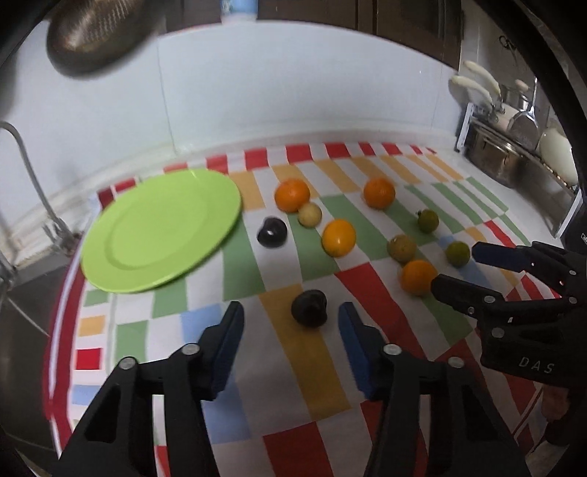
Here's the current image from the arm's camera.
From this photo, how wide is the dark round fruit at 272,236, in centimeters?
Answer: 2.6 cm
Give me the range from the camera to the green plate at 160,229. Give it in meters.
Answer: 0.235 m
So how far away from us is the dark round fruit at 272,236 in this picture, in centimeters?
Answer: 20.5 cm
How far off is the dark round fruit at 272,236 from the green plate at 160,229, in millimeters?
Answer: 142 mm
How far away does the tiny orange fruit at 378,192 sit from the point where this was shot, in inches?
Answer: 9.7 in
